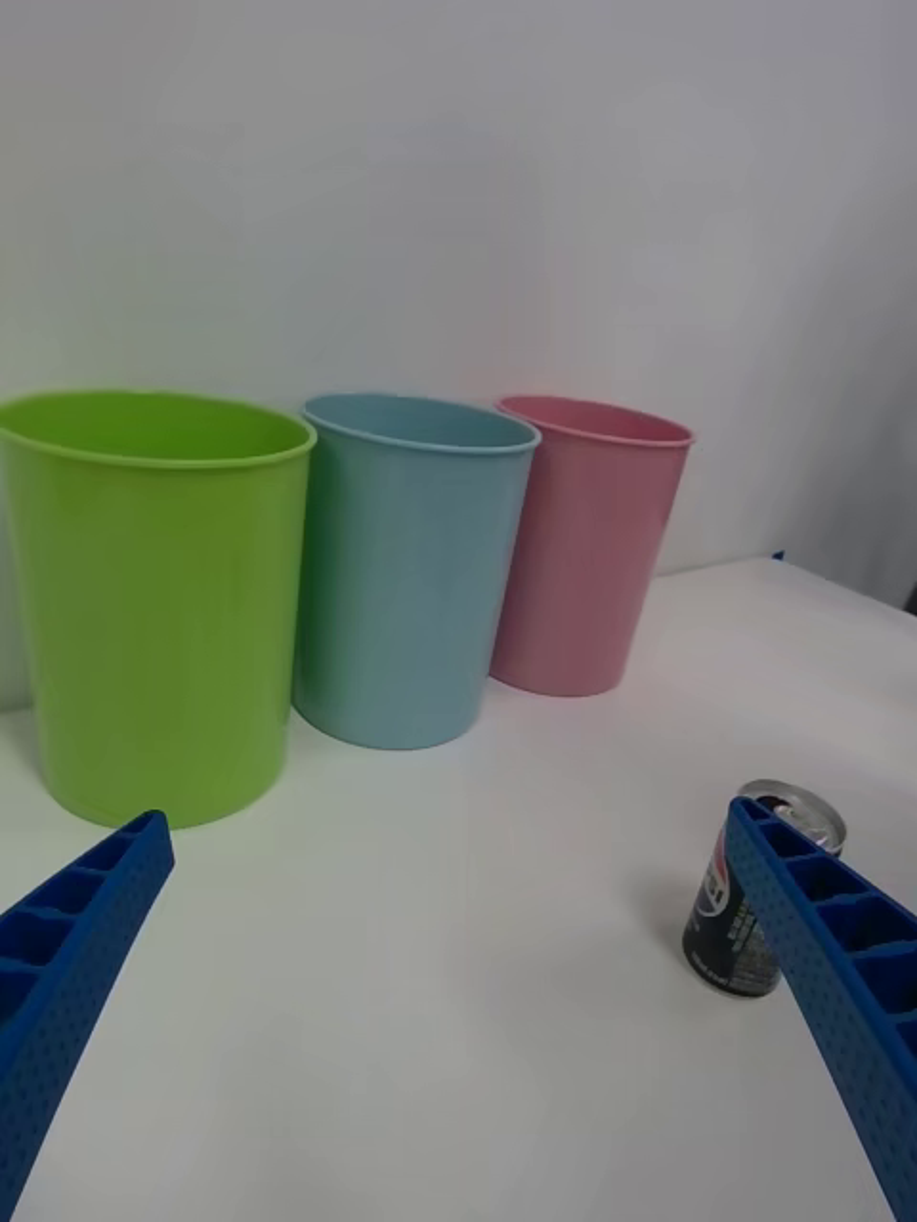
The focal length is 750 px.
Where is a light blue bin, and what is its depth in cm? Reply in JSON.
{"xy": [409, 537], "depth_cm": 46.4}
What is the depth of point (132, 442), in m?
0.474
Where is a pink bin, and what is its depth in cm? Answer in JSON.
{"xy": [597, 510], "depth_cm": 56.5}
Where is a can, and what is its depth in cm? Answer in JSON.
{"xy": [721, 936], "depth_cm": 37.6}
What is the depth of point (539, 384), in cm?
68.7
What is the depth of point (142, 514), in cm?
35.8
